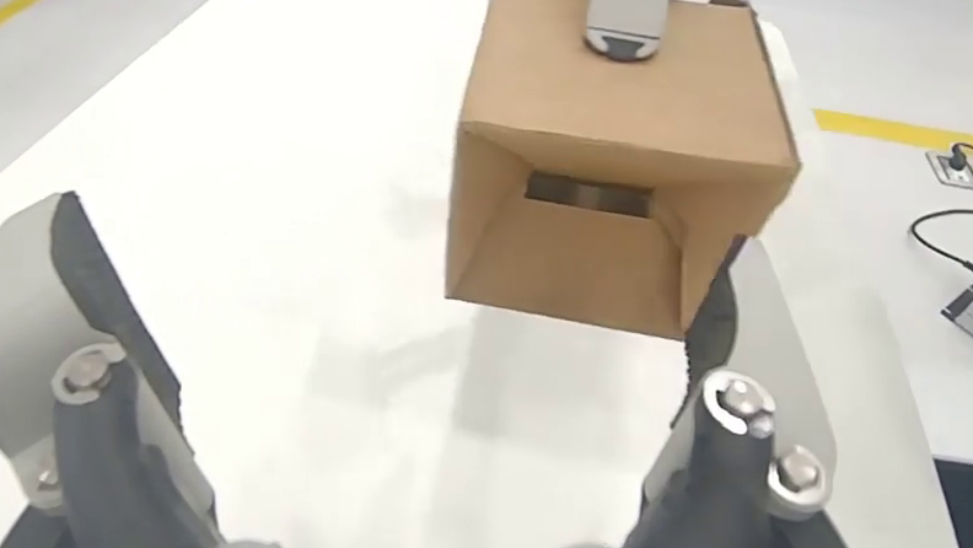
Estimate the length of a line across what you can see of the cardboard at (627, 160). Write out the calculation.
Real span ≈ 7.9 cm
Opposite edges: (457, 137), (791, 184)
Apparent span = √((791 − 457)² + (184 − 137)²) = 337 px
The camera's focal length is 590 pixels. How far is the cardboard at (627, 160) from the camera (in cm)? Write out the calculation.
Depth = focal length × real span ÷ apparent span = 590 × 7.9 ÷ 337 = 13.8 cm
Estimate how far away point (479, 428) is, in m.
0.29
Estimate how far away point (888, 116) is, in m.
1.51
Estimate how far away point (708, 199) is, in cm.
15.4
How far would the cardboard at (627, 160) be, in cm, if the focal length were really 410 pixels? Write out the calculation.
Depth = focal length × real span ÷ apparent span = 410 × 7.9 ÷ 337 = 9.6 cm
